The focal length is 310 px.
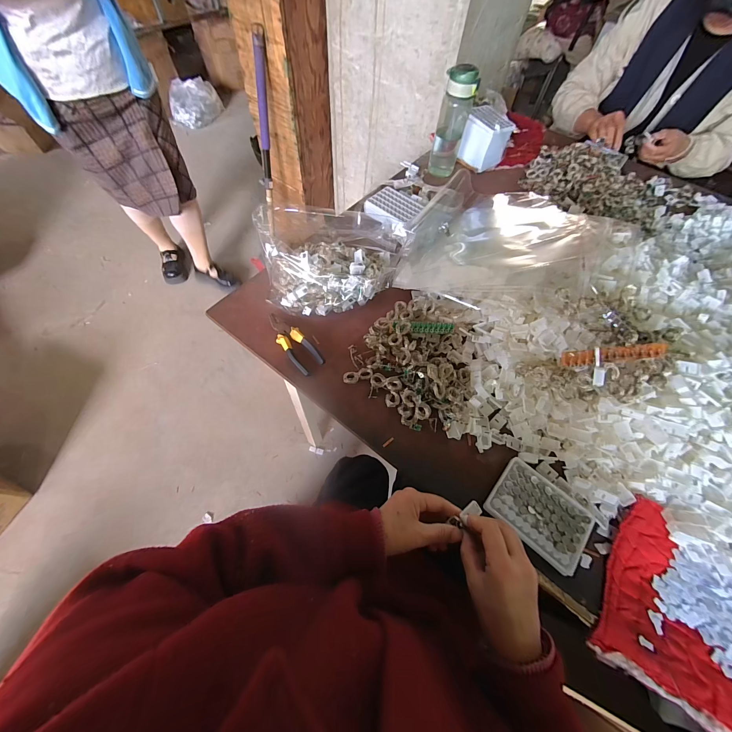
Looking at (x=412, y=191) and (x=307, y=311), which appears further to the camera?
(x=412, y=191)

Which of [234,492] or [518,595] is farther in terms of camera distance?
[234,492]

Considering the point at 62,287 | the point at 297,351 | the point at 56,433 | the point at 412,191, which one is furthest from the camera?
the point at 62,287

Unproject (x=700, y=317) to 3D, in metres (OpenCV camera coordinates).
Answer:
(0.592, -0.085, 0.545)

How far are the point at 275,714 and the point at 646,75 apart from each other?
1.567m

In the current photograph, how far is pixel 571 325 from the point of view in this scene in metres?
0.510

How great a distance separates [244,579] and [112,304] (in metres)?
1.715

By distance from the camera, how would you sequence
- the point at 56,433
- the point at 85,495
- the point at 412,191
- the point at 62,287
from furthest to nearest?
the point at 62,287, the point at 56,433, the point at 85,495, the point at 412,191

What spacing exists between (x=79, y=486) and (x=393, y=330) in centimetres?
127.1

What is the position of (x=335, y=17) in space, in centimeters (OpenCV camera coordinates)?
(-9.0, -102.7, 90.8)

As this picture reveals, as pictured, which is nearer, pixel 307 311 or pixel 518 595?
pixel 518 595

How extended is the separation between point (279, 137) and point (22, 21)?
65.2 centimetres

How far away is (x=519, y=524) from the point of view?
43.1 cm

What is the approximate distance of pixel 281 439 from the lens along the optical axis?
120.0cm

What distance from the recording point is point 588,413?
0.467 m

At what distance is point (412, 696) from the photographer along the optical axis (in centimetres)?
26.1

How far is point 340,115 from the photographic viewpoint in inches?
43.74

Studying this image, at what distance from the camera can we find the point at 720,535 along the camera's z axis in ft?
1.372

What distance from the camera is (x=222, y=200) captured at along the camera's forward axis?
1.955m

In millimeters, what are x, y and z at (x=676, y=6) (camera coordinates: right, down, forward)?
(837, -970, 833)

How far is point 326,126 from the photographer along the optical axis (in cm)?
116.8

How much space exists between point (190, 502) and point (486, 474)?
1.066 m

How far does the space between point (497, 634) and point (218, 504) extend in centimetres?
104.7
